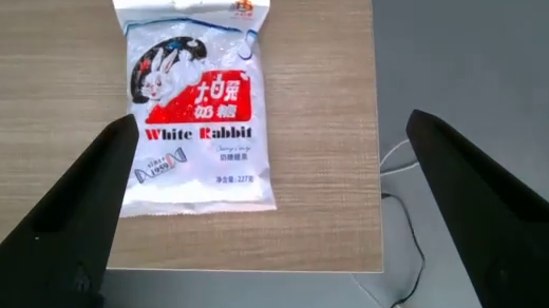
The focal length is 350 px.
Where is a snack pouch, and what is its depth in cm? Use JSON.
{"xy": [192, 21], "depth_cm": 29.6}
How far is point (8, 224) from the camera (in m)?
0.33
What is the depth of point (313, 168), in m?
0.31
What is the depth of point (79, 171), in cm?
9.0
